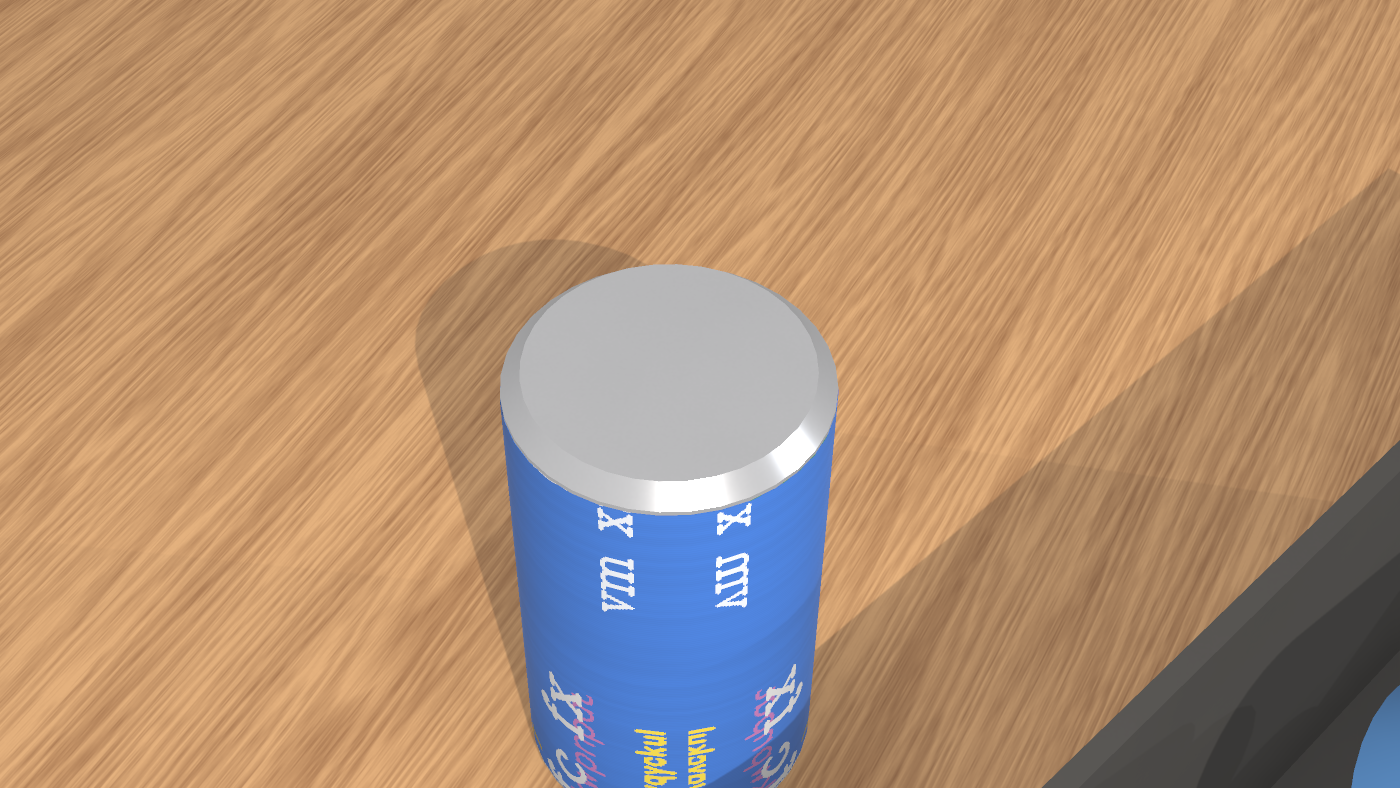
Out of the point at (1103, 723) and the can at (669, 525), which one is the farther away?
point at (1103, 723)
Let me check the distance from the can at (669, 525) to the point at (697, 348). In cm, please. Just the number.
3.9
Quick one: depth of the point at (1377, 742)? In cm, please. Just the number.
31.5
So is the point at (536, 434) further from the camera than 20 centimetres, would you say? Reply YES or NO.
YES
The point at (225, 187): how much farther than the point at (697, 348)? In cm, please. Just the number.
21.5
How far from the camera would you say the point at (1036, 710) is? In cm, please. Just the number.
46.4
